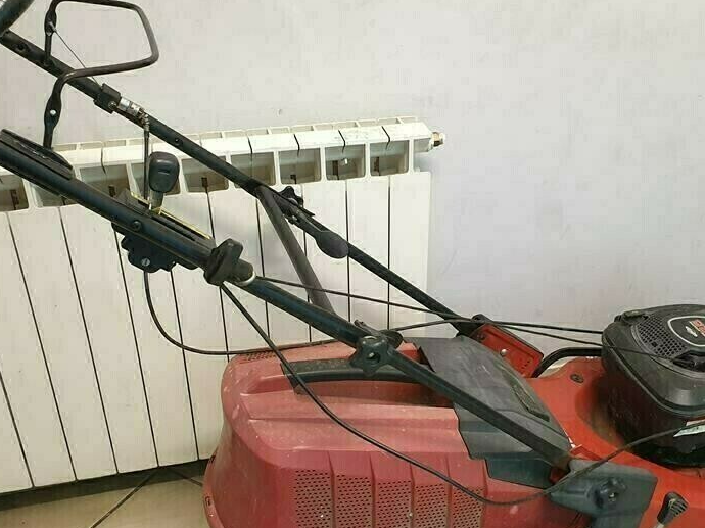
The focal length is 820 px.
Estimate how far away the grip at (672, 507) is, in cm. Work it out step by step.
Opposite edges: (677, 493), (663, 525)
Physical span ≈ 5.6 cm
Span in pixels = √((677 - 663)² + (525 - 493)²) = 35 px
Distance from the camera = focal length × physical span / span in pixels = 820 × 5.6 / 35 = 131.2 cm
